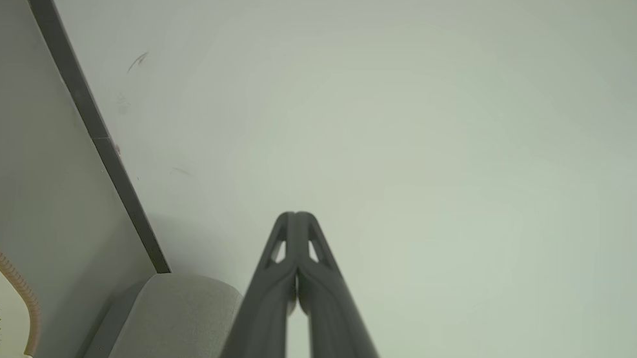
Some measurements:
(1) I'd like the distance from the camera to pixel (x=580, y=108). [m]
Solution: It's 0.596 meters away.
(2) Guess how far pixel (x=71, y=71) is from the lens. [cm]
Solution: I'd estimate 63.3 centimeters.
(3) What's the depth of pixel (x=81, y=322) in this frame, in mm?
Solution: 683 millimeters from the camera.
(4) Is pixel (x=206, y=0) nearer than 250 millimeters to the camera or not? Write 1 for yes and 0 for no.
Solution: 0
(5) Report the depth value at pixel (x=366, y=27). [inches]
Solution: Its depth is about 24.2 inches.
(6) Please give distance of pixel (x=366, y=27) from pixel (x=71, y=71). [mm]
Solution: Around 615 millimeters, point to point.
